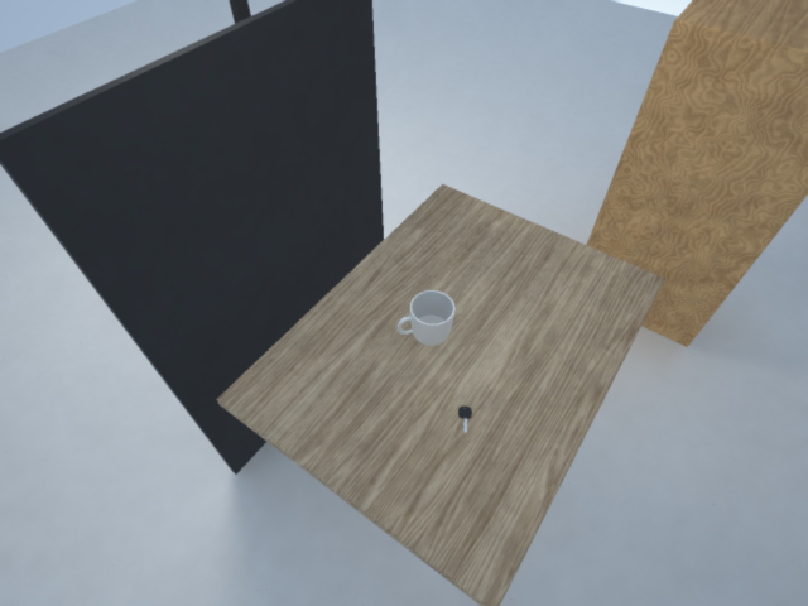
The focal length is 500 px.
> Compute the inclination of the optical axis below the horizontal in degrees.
about 51 deg
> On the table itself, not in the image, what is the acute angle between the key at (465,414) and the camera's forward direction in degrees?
about 5 deg
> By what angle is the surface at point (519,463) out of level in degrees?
about 0 deg
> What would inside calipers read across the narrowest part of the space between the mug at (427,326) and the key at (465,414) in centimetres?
about 16.0 cm
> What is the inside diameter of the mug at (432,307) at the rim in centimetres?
about 9.1 cm
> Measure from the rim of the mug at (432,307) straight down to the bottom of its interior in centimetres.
about 8.0 cm
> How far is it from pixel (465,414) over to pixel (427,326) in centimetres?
about 20.1 cm
